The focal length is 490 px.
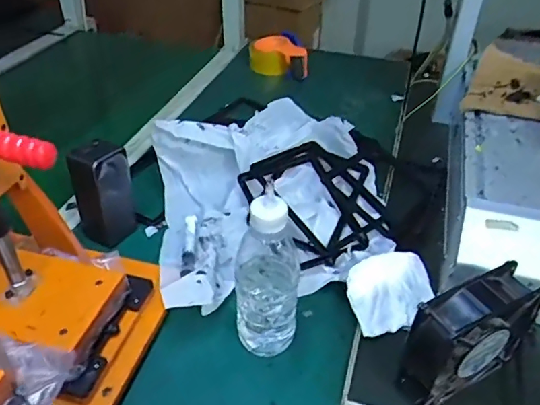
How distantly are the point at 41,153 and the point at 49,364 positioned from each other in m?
0.16

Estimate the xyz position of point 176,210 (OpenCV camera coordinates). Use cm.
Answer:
(-13.0, 1.2, 68.0)

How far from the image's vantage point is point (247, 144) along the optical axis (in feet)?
2.22

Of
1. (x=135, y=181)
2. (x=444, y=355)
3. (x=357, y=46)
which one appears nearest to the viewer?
(x=444, y=355)

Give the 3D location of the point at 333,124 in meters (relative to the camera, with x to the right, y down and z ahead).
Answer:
(0.088, -0.109, 0.677)

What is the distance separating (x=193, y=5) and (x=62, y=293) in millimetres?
1830

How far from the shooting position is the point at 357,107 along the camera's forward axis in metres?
0.98

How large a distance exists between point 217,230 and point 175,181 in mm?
132

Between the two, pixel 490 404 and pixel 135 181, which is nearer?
pixel 490 404

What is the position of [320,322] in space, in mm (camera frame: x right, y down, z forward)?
(57, 138, 560)

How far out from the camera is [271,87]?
1056 mm

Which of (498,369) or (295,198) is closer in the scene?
(498,369)

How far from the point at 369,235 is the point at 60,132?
765 mm

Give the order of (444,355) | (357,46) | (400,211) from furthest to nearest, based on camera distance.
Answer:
1. (357,46)
2. (400,211)
3. (444,355)

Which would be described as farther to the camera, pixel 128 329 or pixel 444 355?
pixel 128 329

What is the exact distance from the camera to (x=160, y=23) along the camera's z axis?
220.8 centimetres

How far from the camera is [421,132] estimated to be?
34.54 inches

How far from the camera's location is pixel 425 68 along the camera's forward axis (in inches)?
39.63

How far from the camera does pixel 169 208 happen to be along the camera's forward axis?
682 millimetres

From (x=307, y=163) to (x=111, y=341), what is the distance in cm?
34.6

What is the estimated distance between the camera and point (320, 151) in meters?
0.70

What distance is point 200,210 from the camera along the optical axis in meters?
0.68

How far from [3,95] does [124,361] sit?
775mm
